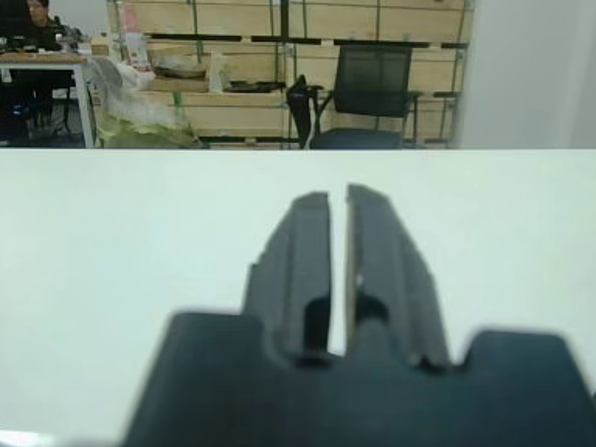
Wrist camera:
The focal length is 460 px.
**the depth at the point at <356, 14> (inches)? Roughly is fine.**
About 91 inches.

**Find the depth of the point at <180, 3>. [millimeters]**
About 2402 millimeters.

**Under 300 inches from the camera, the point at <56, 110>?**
Yes.

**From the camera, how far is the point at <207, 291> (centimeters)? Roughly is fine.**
About 31 centimeters.

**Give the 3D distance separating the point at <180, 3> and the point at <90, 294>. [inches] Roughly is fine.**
About 96 inches.

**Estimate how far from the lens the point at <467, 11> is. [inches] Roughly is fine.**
About 91 inches.

